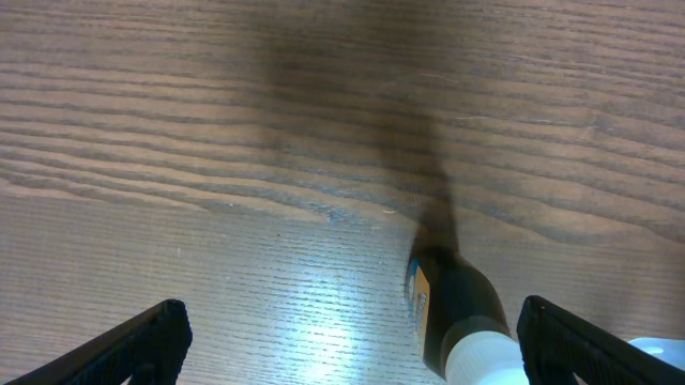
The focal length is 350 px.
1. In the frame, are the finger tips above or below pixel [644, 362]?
above
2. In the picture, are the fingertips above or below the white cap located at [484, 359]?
above
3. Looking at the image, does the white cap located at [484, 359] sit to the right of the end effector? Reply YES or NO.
YES
